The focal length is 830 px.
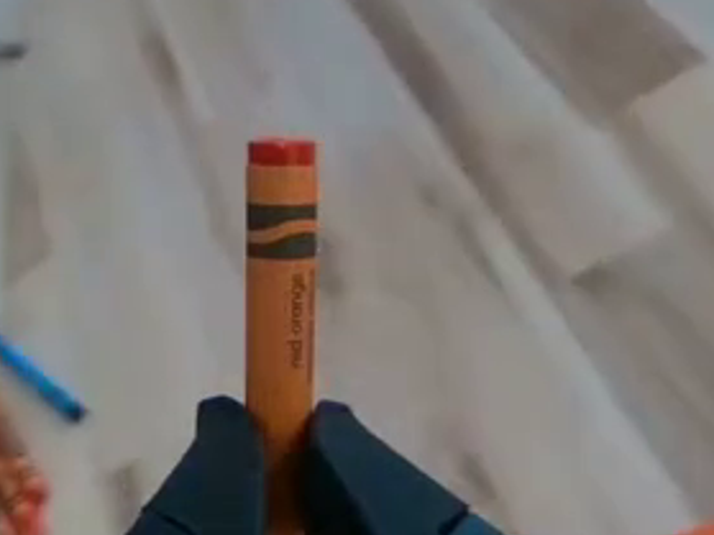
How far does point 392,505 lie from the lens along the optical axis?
77 millimetres

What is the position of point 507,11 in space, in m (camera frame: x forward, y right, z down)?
(0.356, 0.059, -0.104)

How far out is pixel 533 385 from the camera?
274 millimetres

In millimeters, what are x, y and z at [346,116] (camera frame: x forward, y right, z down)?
(361, -6, -64)

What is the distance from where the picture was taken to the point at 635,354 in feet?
0.878

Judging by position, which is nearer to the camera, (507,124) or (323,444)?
(323,444)

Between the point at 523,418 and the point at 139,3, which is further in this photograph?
the point at 139,3

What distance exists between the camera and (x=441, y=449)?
0.274 metres

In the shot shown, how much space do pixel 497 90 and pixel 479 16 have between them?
0.139 ft

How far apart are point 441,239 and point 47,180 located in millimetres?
225

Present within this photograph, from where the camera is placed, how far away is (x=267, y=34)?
40.9 cm

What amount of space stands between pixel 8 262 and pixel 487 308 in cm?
24.7

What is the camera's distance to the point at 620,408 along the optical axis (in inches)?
10.27

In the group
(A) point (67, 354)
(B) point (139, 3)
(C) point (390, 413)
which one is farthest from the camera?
(B) point (139, 3)

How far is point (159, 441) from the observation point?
31.5 cm

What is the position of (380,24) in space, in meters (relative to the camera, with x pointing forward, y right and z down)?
(0.382, 0.008, -0.108)

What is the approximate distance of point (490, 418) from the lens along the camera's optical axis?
273 millimetres

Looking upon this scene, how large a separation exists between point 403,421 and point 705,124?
0.140 meters

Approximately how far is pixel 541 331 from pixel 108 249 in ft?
0.662

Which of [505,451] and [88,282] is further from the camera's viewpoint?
[88,282]

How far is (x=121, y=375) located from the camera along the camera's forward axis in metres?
0.339

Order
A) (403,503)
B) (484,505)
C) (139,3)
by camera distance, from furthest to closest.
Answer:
(139,3), (484,505), (403,503)

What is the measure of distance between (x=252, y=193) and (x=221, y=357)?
0.235m
